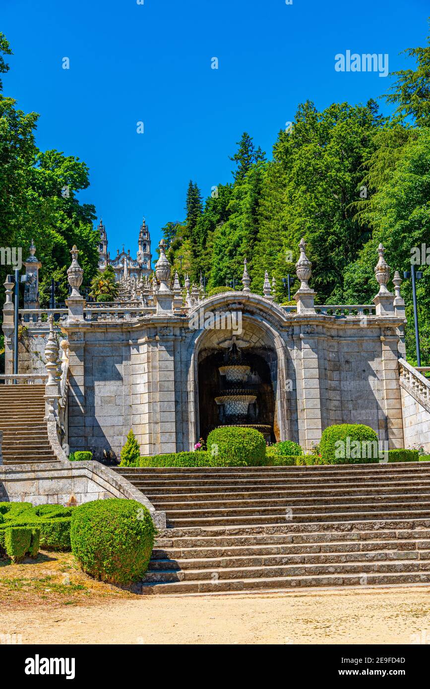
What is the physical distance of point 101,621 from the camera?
1246cm

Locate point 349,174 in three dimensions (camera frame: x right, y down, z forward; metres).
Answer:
(8.74, -11.04, 52.50)

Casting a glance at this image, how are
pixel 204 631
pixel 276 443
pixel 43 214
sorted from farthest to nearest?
pixel 43 214 → pixel 276 443 → pixel 204 631

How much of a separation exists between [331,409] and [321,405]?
2.18 feet

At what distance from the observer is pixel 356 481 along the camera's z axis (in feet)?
72.3

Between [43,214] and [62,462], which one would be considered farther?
[43,214]

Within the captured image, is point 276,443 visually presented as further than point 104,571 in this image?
Yes

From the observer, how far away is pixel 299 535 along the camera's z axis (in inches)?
690

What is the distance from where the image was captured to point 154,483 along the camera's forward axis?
20562 millimetres

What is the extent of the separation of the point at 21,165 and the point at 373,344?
16.4m

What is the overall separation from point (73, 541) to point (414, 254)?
92.2 ft

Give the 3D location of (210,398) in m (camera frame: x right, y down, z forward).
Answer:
(-0.19, 2.27, 33.81)

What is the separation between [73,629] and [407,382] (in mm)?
21918

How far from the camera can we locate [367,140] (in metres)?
55.7

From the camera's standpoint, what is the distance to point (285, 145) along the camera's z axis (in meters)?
60.9

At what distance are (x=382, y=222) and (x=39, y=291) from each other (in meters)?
25.7

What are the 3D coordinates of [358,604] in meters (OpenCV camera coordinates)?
(2.45, 4.43, 13.77)

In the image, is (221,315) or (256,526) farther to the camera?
(221,315)

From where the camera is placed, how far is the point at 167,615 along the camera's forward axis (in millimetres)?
12969

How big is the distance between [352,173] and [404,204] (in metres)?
13.9

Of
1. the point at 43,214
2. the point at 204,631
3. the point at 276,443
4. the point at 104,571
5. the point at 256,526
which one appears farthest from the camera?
the point at 43,214

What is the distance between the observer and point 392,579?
52.7 ft

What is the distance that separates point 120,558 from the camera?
1495 centimetres
